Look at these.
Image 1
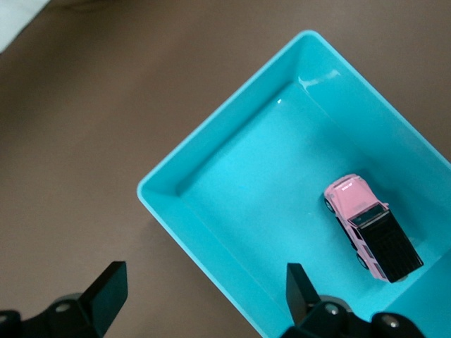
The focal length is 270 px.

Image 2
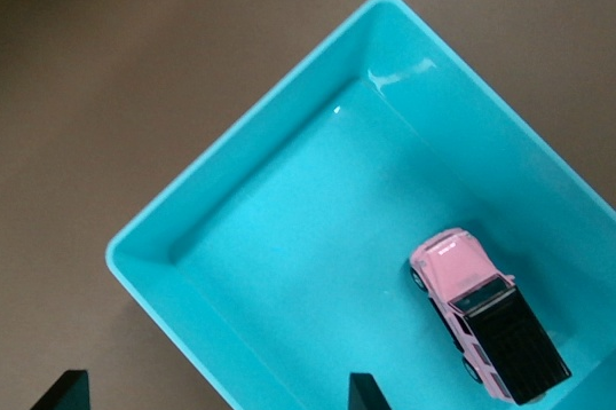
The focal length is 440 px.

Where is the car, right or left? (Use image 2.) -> Right
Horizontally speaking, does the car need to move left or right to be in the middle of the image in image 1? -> Left
